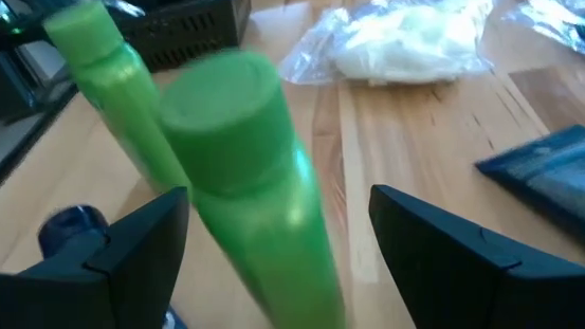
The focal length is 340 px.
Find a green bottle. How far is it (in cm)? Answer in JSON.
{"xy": [223, 112], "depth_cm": 5.3}
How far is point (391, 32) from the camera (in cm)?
18.8
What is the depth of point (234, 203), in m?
0.060
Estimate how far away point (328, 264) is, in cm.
7.6
